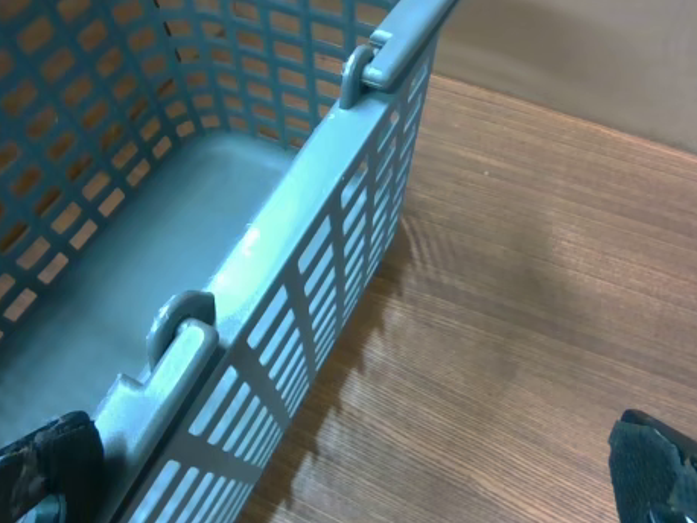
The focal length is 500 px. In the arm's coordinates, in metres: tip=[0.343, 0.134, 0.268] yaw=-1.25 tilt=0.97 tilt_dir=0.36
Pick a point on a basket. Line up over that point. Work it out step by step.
Basket: at (81, 107)
Going straight down, the gripper lands at: (383, 513)
Gap right in the picture: about -0.219 m
Gap up in the picture: about 0.266 m
Picture right, in the arm's axes = (cos(yaw), sin(yaw)) = (cos(-1.25), sin(-1.25)) = (0.315, -0.949)
Picture up, in the arm's axes = (-sin(yaw), cos(yaw)) = (0.949, 0.315)
Move = gap right * picture right + gap up * picture up = -0.219 * (0.315, -0.949) + 0.266 * (0.949, 0.315) = (0.183, 0.292) m
Target = tip + move = (0.343, 0.134) + (0.183, 0.292) = (0.526, 0.426) m
Length of the move = sqrt(0.183^2 + 0.292^2) = 0.345 m
Lined up already (within 0.02 m)? 0.345 >= 0.02, so no
